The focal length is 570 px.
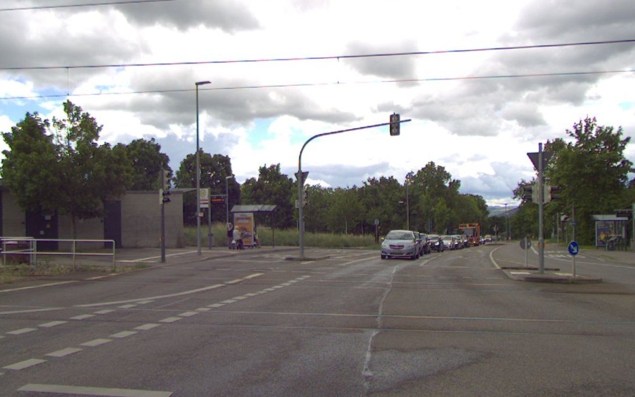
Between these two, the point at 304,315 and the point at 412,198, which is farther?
the point at 412,198

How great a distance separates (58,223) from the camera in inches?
1214

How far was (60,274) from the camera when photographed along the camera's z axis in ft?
54.3

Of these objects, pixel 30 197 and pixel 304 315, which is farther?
pixel 30 197

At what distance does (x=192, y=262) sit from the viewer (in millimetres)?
20874

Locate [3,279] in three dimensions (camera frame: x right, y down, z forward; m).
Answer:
(-8.52, 2.10, 14.58)

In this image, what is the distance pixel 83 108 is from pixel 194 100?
221 inches

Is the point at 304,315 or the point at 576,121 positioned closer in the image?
the point at 304,315

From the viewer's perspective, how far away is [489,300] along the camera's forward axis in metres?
12.3

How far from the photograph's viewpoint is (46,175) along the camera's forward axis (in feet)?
81.3

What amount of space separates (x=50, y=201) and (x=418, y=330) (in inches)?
883

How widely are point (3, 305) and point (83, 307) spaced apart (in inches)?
63.4

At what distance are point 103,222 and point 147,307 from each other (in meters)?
24.1

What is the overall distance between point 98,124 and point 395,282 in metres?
19.6

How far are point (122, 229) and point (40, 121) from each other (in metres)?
8.34

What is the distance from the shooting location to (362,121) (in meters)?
26.9

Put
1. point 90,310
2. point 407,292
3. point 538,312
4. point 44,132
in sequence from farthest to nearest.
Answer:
point 44,132 > point 407,292 > point 538,312 > point 90,310

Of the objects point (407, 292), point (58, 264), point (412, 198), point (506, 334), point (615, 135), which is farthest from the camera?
point (412, 198)

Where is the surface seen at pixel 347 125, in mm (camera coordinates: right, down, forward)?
(1285, -3234, 26992)

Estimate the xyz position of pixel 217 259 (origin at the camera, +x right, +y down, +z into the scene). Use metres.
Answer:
(-3.92, 2.29, 22.20)

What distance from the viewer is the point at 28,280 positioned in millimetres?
14296

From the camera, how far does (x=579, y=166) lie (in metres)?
54.7

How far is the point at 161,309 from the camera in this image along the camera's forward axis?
10.0 m
